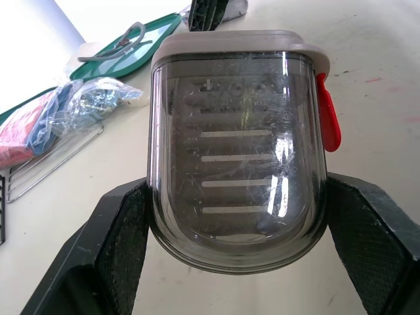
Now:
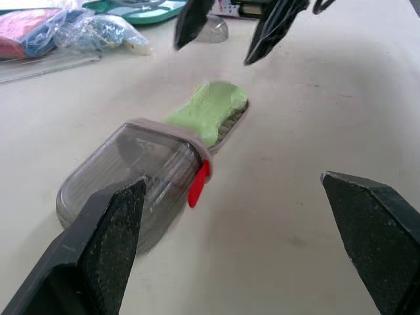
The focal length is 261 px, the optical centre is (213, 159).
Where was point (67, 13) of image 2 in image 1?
[58, 95]
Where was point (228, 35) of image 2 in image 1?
hidden
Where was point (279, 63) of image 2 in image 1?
hidden
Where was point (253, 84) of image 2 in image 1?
hidden
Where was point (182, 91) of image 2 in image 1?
hidden
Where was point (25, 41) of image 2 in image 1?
[30, 143]
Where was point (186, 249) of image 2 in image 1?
out of view
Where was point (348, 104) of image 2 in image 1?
[401, 83]
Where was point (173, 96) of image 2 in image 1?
hidden
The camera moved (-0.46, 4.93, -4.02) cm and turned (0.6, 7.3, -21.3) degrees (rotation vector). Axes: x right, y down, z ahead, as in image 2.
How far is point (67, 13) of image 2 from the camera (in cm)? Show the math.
Match in image 1: (58, 95)
Lens distortion: small
Without the rotation = (58, 95) rotated by (-0.6, -7.3, 21.3) degrees = (48, 30)
Shift in x = 48 - 67 = -19 px
Pixels from centre = 48 - 213 = -165 px
Depth = (focal length · move right - pixels from centre · move ahead) / shift = (261 · (-0.46) - (-165) · (-4.02)) / (-19) = (-120.06 - 663.3) / (-19) = -783.36 / (-19) = 41.2 cm
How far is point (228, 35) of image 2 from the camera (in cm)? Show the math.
Match in image 1: hidden, so can't triangulate
Depth by eye ≈ 41.5 cm
